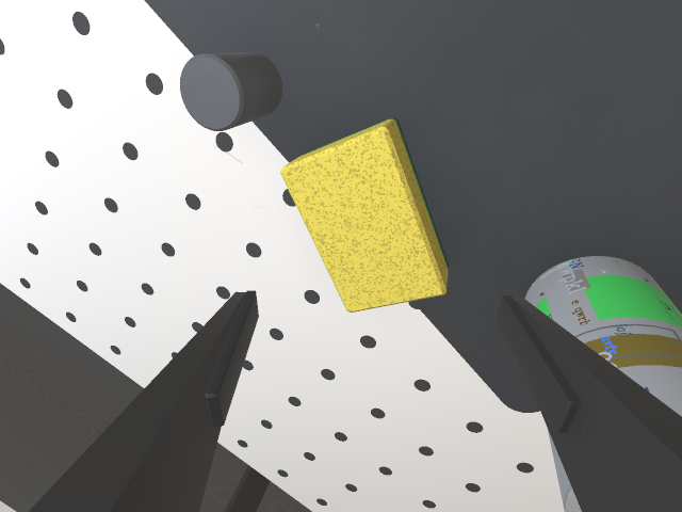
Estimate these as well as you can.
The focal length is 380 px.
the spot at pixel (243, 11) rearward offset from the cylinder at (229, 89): 2.6 cm
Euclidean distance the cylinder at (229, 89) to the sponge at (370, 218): 8.8 cm
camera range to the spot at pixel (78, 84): 24.2 cm
